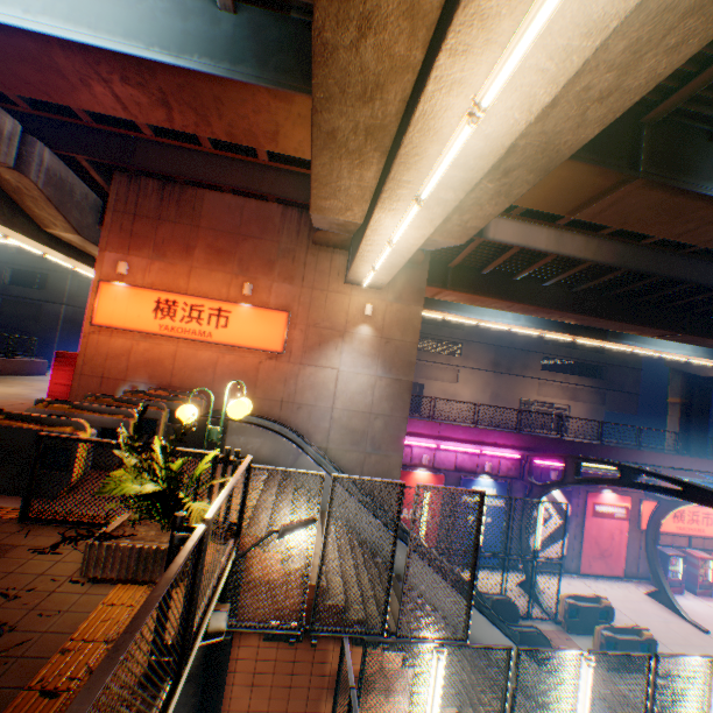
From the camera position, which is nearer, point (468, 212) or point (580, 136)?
point (580, 136)

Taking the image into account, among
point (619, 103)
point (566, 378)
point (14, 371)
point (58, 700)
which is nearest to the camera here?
point (58, 700)

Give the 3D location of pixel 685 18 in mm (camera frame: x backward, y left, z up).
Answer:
(-3829, -3463, 3560)

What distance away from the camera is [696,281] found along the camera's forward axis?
1684cm

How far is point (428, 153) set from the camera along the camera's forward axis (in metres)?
5.75

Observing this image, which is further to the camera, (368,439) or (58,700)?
(368,439)

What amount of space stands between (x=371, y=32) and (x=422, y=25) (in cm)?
63

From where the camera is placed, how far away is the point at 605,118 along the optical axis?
531 cm

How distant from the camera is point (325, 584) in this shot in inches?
235

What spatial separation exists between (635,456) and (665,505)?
2822 mm

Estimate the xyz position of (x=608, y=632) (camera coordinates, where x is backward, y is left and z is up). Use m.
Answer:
(-13.12, -8.92, -9.73)

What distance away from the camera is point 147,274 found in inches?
542

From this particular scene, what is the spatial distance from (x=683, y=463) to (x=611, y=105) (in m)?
24.1

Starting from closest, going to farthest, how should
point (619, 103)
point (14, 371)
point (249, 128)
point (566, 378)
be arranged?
1. point (619, 103)
2. point (249, 128)
3. point (14, 371)
4. point (566, 378)

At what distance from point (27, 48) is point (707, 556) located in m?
32.6

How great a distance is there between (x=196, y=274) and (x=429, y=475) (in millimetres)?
14254

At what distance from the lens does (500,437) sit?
1975 cm

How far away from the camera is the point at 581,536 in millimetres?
19992

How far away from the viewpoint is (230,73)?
6821mm

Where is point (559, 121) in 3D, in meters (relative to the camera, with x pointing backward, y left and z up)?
(-5.51, -3.05, 3.52)

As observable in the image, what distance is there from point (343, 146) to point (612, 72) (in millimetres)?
4184

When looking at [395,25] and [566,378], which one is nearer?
[395,25]

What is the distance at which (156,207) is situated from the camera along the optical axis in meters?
13.9
